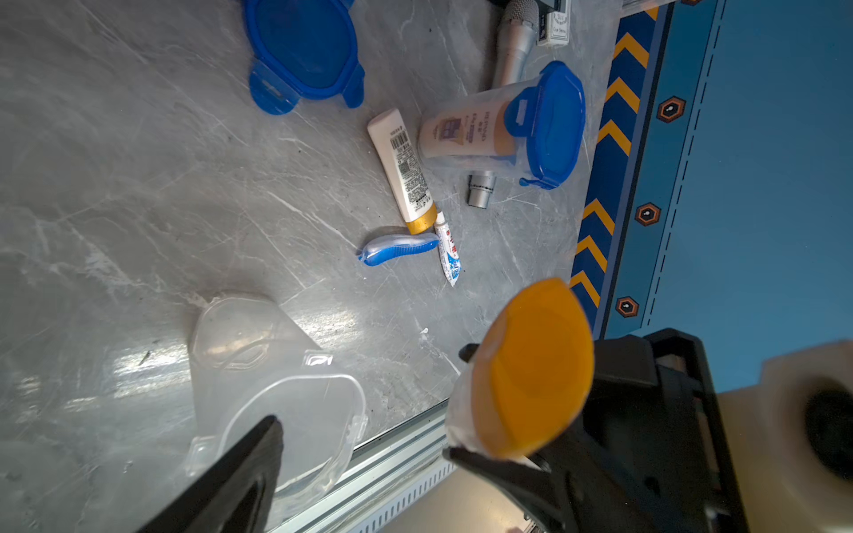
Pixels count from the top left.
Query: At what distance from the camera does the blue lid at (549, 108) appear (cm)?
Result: In camera coordinates, the blue lid at (549, 108) has a depth of 22.7 cm.
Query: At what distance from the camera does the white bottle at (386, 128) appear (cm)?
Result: In camera coordinates, the white bottle at (386, 128) has a depth of 27.6 cm.
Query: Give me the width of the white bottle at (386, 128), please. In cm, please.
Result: Measured across, the white bottle at (386, 128) comes to 3.5 cm.
